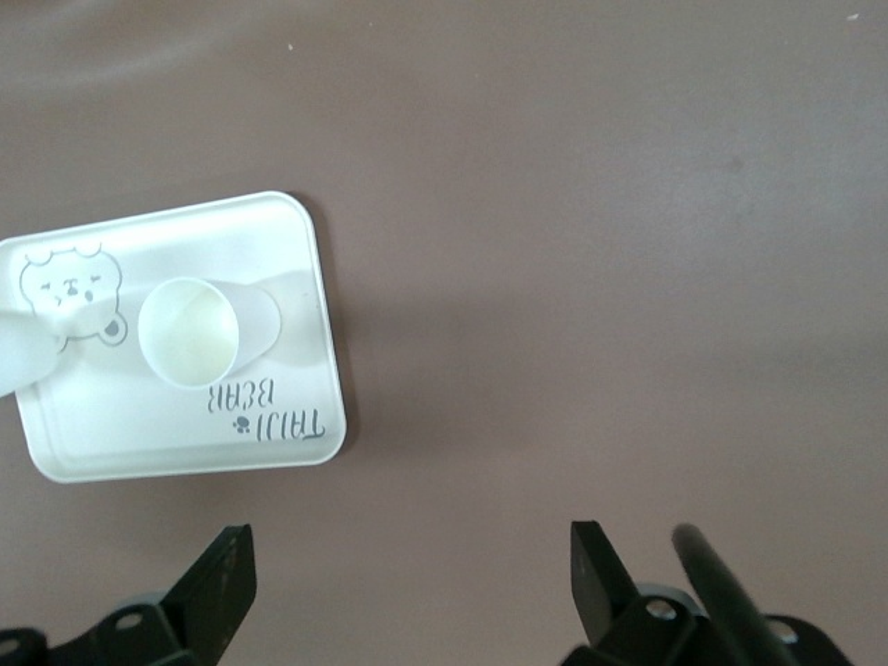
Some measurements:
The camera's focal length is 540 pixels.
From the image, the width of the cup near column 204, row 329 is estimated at 97 mm.
